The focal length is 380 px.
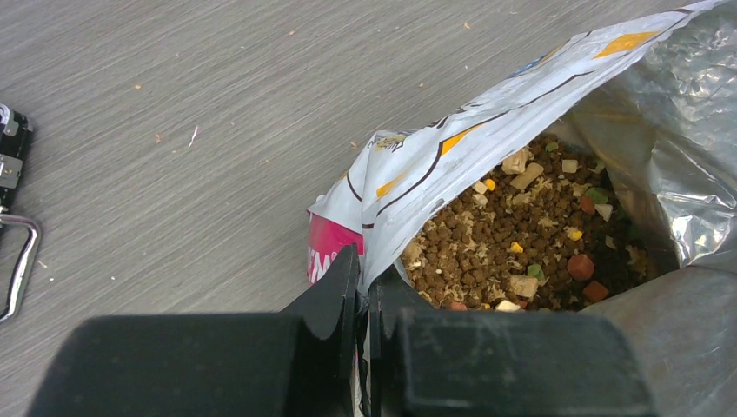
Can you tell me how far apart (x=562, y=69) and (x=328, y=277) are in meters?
0.111

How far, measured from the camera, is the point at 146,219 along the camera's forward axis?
0.374 meters

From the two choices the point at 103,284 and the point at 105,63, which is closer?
the point at 103,284

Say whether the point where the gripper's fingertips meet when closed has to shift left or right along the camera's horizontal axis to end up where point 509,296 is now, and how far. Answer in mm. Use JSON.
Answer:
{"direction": "right", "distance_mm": 147}

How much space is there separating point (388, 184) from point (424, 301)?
0.055 meters

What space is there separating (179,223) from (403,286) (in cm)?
34.1

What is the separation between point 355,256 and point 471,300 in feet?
0.908

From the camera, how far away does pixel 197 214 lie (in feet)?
1.244

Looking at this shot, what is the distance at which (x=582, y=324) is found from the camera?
34 mm

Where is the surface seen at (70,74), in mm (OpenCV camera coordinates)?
(-312, -141, 390)

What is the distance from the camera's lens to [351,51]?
422 mm

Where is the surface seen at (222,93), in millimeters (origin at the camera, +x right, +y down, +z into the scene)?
(-157, -124, 401)

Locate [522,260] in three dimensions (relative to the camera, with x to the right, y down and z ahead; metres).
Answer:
(0.158, 0.053, 0.384)

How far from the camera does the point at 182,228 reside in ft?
1.233

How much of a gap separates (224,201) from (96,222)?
0.410ft

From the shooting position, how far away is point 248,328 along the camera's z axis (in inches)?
1.34

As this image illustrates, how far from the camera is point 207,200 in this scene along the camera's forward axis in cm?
38.2

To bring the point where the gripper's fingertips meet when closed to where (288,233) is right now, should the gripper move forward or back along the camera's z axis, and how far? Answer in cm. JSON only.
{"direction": "forward", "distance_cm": 23.5}

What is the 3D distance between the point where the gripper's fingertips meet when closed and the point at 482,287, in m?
0.262

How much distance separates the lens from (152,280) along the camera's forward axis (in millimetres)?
365

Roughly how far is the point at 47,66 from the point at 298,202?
0.299 meters

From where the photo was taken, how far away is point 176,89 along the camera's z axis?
1.304 ft

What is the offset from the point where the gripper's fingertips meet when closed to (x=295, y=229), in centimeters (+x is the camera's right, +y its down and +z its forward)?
(-7.1, 0.3, 23.6)

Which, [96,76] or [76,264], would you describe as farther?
[96,76]
